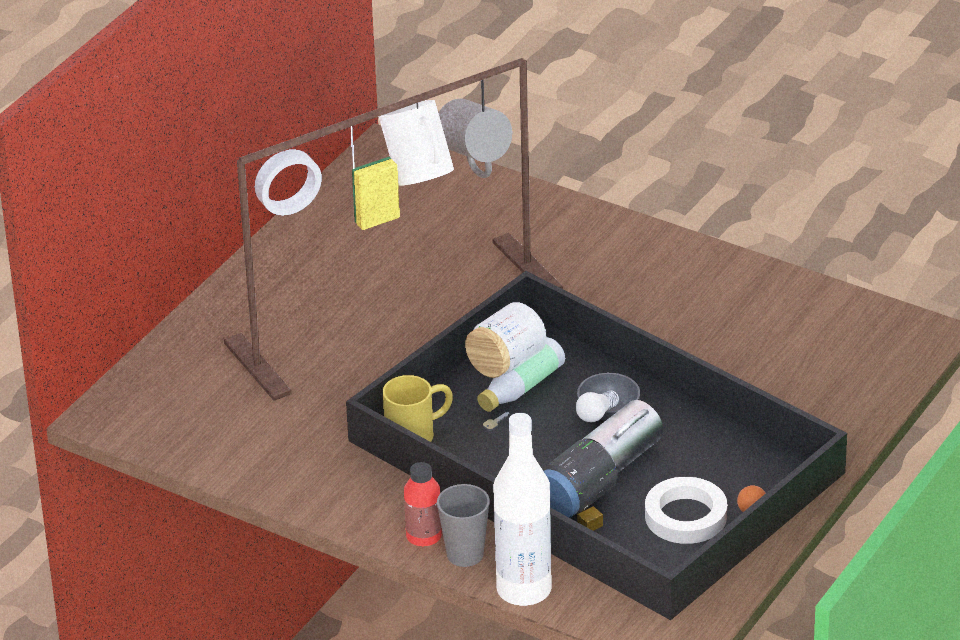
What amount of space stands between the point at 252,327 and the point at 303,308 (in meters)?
0.18

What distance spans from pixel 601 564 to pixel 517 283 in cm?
59.7

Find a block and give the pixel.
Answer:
(590, 518)

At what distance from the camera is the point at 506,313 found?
17.426 feet

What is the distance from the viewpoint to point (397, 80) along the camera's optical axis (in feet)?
24.85

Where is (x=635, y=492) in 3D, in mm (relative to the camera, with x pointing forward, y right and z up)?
(5191, 222, -246)

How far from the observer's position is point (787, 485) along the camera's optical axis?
16.706 feet

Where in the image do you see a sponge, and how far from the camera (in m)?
(375, 193), 5.333 m

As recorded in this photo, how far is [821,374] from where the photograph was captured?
5.39 meters

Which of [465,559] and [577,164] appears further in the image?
[577,164]

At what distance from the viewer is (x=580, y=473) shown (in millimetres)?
5104

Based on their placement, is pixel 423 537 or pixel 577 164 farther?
pixel 577 164

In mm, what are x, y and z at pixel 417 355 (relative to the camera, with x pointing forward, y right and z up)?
(5333, -92, -52)

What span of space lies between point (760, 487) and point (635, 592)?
0.970 feet

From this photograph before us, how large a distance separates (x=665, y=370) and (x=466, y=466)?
39.4 centimetres

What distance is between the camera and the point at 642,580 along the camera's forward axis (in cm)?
498.2

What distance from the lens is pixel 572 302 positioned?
543.2cm

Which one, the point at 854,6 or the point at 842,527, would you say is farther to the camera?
the point at 854,6

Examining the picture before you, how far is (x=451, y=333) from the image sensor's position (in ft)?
17.65
